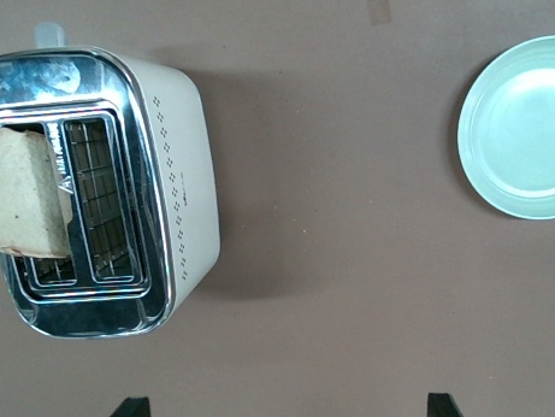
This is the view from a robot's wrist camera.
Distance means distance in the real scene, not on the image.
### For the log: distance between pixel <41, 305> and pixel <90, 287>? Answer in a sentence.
They're about 2.0 inches apart.

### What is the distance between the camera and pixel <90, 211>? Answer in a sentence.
Its depth is about 16.6 inches.

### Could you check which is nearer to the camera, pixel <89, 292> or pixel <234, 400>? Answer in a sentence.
Pixel <89, 292> is closer.

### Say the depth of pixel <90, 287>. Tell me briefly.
About 16.7 inches from the camera.

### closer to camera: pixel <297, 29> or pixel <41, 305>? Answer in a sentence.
Pretty sure it's pixel <41, 305>.

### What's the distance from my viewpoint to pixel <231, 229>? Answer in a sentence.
I'd estimate 23.1 inches.

